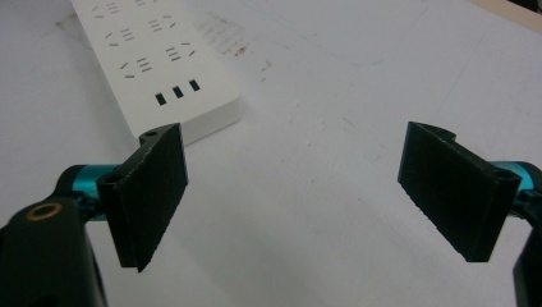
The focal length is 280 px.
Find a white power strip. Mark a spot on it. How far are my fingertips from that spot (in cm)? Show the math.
Where the fingertips would meet: pixel (292, 169), depth ≈ 11.2 cm
White power strip: pixel (171, 85), depth ≈ 21.8 cm
Ahead = object depth - fingertip depth = 21.8 - 11.2 = 10.6 cm
Right of the fingertips ≈ -8.7 cm
Down from the fingertips ≈ -6.0 cm
Total distance = √(ahead² + right² + down²) = √(10.6² + (-8.7)² + (-6.0)²) = 15.0 cm
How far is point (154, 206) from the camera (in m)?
0.082
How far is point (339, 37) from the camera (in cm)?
30.1
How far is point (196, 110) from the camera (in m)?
0.207
